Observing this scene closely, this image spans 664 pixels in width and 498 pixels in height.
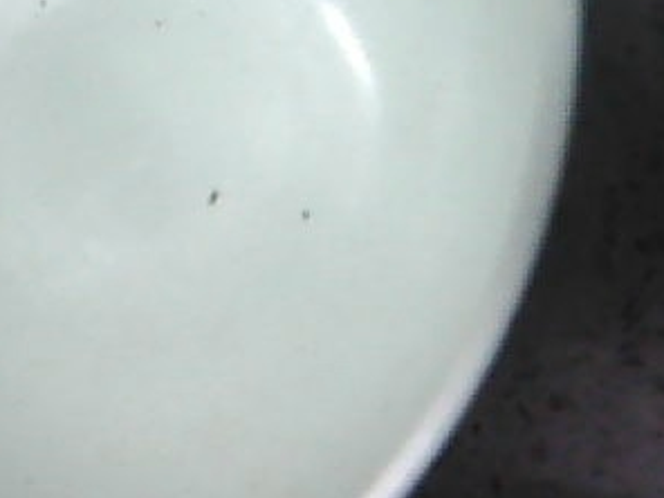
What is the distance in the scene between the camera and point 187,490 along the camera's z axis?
5.29 inches

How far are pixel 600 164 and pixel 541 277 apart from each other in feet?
0.06

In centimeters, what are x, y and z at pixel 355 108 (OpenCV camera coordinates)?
(0.3, -1.9, 15.0)

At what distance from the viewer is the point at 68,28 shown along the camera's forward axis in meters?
0.17

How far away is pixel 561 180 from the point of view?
5.85 inches

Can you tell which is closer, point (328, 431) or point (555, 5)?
point (555, 5)

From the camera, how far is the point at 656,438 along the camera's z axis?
0.14 m

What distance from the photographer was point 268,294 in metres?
0.15

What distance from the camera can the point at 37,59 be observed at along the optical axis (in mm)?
165

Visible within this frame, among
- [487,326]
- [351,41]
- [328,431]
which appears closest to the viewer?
[487,326]

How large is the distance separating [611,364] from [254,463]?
48 millimetres

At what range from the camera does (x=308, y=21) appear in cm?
15.4

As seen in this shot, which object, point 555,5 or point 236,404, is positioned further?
point 236,404

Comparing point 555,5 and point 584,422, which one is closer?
point 555,5

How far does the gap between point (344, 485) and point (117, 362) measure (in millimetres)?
59

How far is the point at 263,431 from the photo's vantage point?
0.14 m

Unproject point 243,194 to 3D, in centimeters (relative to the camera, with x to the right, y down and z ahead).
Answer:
(-1.2, -0.8, 15.5)

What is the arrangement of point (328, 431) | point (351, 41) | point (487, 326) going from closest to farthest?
point (487, 326) → point (328, 431) → point (351, 41)

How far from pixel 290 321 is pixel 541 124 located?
0.06 m

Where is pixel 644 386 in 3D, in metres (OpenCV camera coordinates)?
(0.040, 0.018, 0.142)

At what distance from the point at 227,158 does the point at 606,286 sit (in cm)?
5.5

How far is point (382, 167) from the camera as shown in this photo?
14.6 cm
